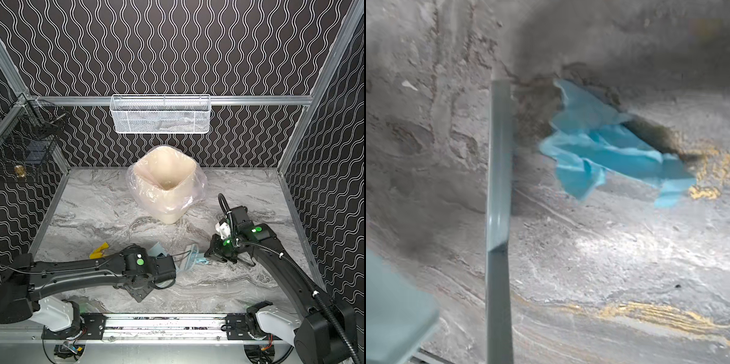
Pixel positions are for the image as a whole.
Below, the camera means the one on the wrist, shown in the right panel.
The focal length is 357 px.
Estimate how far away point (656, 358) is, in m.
0.213
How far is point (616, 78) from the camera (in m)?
0.174
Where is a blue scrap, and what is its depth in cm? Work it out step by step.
Location: (604, 154)
Edge pixels: (551, 126), (677, 201)
Size in pixels = √((677 − 551)² + (201 − 126)²) = 147 px
Real size ≈ 7.6 cm
Depth = focal length × real size ÷ size in pixels = 357 × 7.6 ÷ 147 = 18.5 cm
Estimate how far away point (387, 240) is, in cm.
34.6
